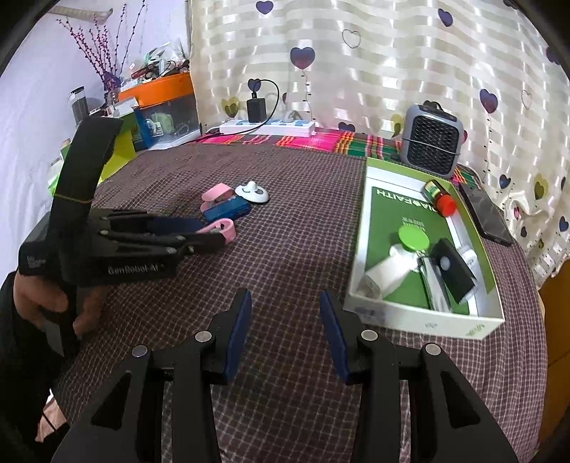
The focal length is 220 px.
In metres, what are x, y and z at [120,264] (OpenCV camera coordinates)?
(-0.095, 0.015, 0.101)

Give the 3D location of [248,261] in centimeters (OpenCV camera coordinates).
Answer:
(-3.3, 2.2, 20.4)

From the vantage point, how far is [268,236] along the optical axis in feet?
0.747

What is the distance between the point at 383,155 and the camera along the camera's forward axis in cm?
39.9

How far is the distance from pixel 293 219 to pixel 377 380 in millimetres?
207

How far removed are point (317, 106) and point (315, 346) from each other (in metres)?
0.559

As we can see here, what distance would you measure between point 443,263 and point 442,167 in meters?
0.244

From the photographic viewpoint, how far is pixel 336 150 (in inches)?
15.99

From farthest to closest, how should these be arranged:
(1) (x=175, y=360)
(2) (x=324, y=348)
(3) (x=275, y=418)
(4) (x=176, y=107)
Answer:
1. (4) (x=176, y=107)
2. (2) (x=324, y=348)
3. (3) (x=275, y=418)
4. (1) (x=175, y=360)

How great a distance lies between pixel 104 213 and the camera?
0.158 meters

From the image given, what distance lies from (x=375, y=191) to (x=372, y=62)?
36.4cm

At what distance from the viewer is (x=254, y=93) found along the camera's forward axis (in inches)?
18.68

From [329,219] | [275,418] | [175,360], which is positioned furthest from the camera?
[329,219]

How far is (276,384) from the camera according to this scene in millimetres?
122

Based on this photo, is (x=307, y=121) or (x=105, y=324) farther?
(x=307, y=121)

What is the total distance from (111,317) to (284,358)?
166 millimetres

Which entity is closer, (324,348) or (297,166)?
(324,348)

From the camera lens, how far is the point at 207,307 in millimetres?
170

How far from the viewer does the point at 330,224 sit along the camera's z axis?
0.776 ft

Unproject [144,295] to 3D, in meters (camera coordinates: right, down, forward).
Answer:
(-0.132, 0.053, 0.172)

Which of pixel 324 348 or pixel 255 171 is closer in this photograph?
pixel 324 348

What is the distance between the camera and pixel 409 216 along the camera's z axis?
245 mm
